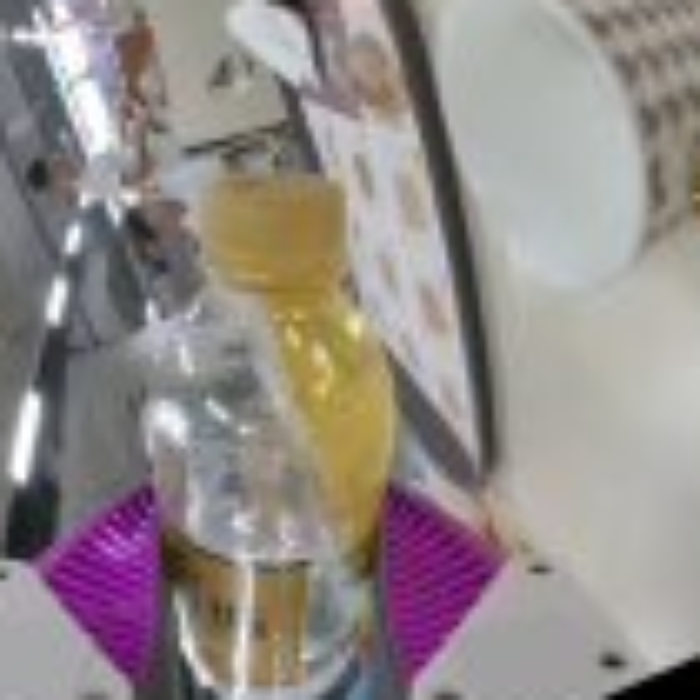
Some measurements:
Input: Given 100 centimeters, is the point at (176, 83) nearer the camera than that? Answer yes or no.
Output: Yes.
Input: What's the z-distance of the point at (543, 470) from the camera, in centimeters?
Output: 35.6
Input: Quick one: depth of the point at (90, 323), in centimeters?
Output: 680.8
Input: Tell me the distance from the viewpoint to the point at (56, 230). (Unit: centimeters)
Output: 655.9
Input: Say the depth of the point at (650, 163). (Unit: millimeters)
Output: 95
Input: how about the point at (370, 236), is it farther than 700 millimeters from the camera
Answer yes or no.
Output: No.
